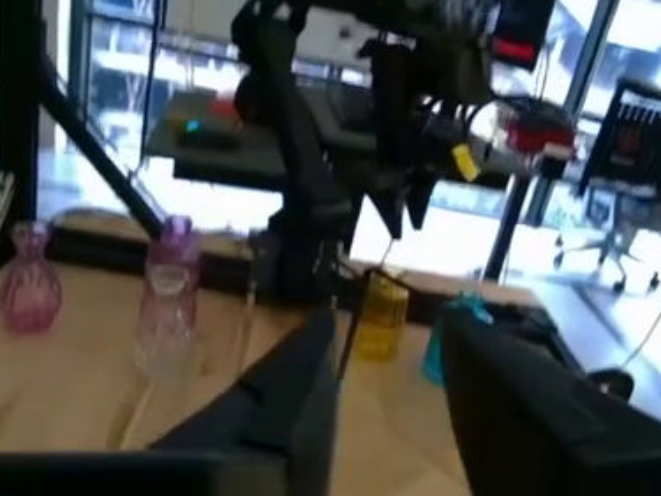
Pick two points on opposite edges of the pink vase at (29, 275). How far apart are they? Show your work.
Physical span: about 11.6 cm
Edge pixels: (29, 223), (29, 332)
Span in the image = 332 - 223 = 109 px
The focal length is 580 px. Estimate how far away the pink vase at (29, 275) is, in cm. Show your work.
Depth = focal length * physical span / span in the image = 580 * 11.6 / 109 = 61.7 cm
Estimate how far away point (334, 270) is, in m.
0.80
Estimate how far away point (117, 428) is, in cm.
50.6
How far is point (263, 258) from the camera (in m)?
0.81
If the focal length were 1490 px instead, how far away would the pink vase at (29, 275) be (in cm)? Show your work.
Depth = focal length * physical span / span in the image = 1490 * 11.6 / 109 = 158.6 cm
